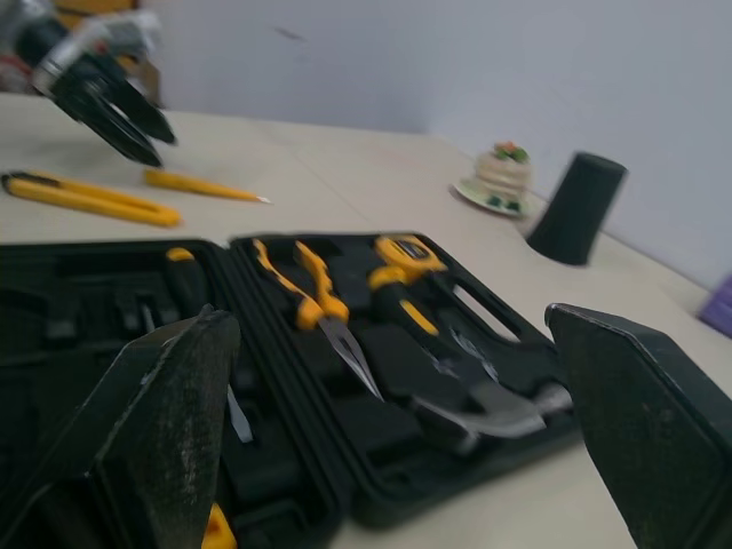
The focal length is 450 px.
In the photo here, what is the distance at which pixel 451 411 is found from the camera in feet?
0.78

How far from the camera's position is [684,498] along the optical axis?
0.198 ft

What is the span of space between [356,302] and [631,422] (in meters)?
0.24

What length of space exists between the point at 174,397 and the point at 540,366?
0.27m

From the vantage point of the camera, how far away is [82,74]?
376 millimetres

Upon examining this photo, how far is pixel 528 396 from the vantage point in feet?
0.87

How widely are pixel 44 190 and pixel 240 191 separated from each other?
166 mm

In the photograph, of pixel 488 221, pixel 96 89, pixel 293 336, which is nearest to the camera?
pixel 293 336

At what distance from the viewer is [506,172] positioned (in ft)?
1.98

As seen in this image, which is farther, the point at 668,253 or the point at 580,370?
the point at 668,253

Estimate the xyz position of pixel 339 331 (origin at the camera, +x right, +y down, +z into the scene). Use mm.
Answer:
(-17, 33, 275)

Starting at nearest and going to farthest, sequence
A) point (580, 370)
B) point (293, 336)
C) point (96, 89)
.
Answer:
point (580, 370) → point (293, 336) → point (96, 89)

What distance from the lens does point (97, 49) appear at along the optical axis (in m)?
0.38

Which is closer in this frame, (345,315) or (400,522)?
(400,522)

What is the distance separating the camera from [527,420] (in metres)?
0.24

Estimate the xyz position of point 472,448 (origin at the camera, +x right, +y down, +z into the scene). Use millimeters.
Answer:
(53, 86, 225)

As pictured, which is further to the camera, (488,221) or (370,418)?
(488,221)

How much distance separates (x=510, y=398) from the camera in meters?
0.26

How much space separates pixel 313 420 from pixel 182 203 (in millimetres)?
289

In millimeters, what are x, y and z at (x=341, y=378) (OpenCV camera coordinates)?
(-14, 55, 243)

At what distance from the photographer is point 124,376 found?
64mm

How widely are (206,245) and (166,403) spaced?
26.8 cm

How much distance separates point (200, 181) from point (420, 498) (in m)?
0.37
